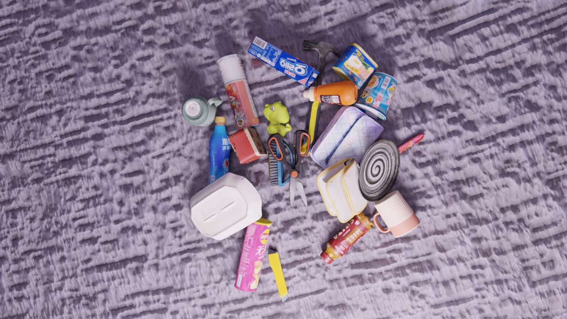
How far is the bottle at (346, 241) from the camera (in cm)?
116.5
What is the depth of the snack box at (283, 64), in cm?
114.8
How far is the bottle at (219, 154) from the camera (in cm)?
120.0
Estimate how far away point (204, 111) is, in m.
1.138
